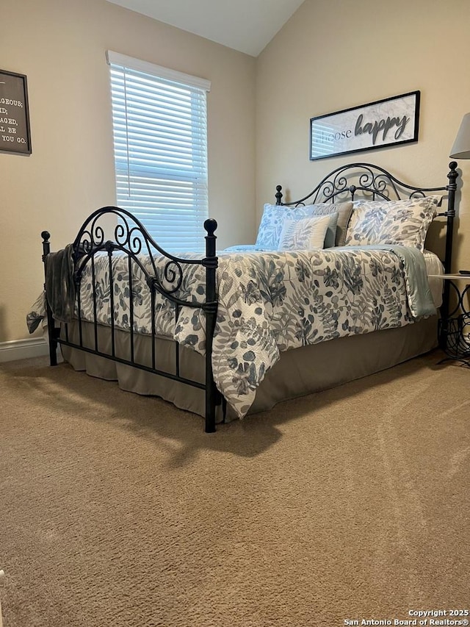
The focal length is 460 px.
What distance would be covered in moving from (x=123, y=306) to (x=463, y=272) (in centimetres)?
203

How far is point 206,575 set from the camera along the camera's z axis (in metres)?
1.04

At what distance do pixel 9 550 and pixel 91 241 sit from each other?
63.6 inches

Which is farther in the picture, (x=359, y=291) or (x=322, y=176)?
(x=322, y=176)

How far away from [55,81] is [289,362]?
243 centimetres

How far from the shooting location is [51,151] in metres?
3.03

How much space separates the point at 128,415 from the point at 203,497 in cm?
76

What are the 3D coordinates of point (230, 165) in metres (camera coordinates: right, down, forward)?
(-0.04, -1.34, 4.13)

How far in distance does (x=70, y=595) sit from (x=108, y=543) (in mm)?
173

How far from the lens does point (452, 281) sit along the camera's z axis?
10.3ft

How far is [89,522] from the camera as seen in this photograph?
48.9 inches

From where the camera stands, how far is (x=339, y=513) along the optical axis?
1.29 metres

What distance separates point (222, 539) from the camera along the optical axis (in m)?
1.17

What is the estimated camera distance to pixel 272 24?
12.8ft

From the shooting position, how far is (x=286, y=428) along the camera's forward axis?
185cm

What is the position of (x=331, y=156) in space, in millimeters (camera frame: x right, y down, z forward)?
(790, -1285, 3730)

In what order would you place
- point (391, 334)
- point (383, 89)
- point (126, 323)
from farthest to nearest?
point (383, 89), point (391, 334), point (126, 323)

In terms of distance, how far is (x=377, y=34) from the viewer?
334 centimetres

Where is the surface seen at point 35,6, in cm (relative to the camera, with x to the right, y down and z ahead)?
(-125, -193, 287)

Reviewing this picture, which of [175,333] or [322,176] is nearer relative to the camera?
[175,333]

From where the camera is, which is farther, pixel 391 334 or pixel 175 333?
pixel 391 334

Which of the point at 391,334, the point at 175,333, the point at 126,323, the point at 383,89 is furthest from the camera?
the point at 383,89

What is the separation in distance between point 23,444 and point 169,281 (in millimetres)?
859
